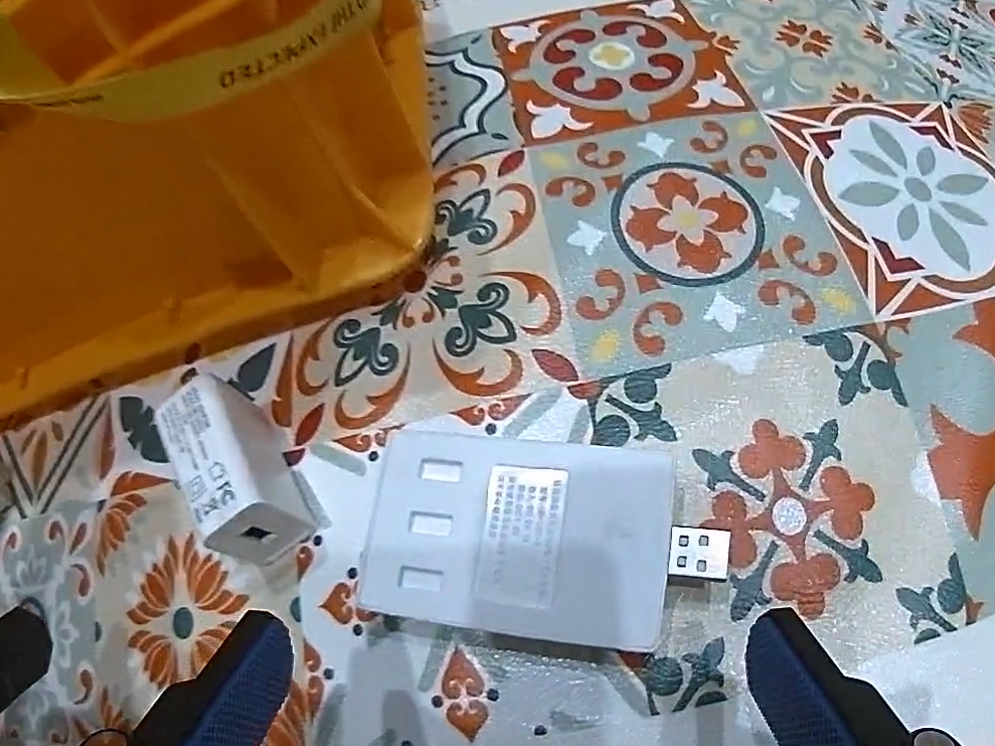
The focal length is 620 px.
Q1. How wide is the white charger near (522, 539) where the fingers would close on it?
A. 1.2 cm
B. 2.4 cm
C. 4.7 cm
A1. C. 4.7 cm

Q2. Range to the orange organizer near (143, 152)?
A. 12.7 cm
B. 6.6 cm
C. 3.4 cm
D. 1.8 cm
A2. A. 12.7 cm

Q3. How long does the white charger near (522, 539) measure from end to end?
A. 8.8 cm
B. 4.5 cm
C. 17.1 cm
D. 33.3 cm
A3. A. 8.8 cm

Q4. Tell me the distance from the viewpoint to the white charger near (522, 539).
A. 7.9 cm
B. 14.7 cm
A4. B. 14.7 cm

